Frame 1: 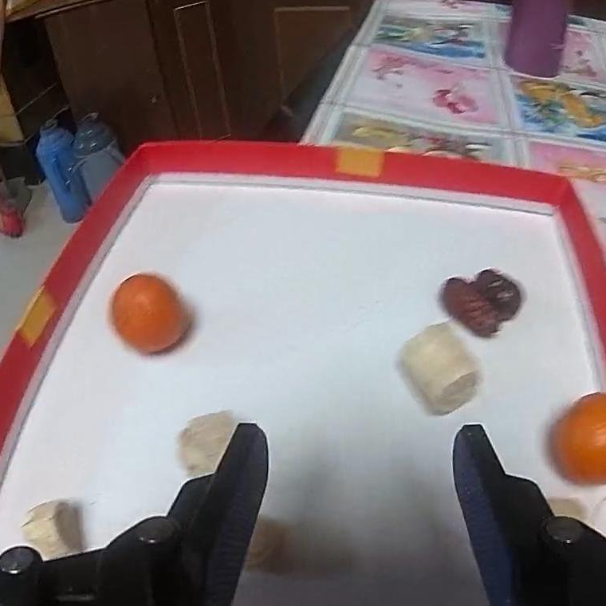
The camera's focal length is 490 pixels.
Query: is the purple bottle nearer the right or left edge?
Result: right
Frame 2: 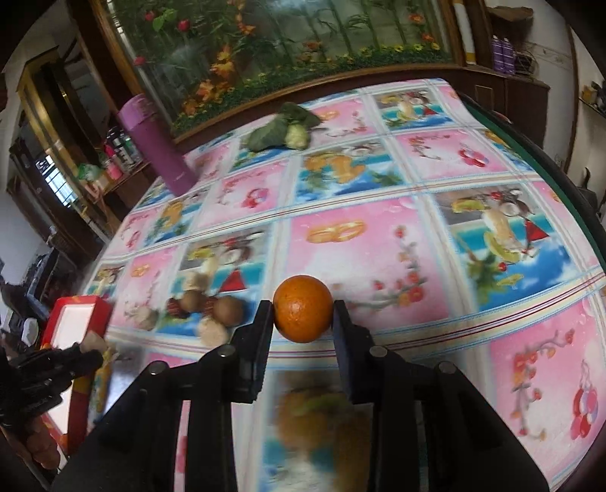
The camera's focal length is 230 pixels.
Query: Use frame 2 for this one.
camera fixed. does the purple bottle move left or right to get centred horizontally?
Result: right
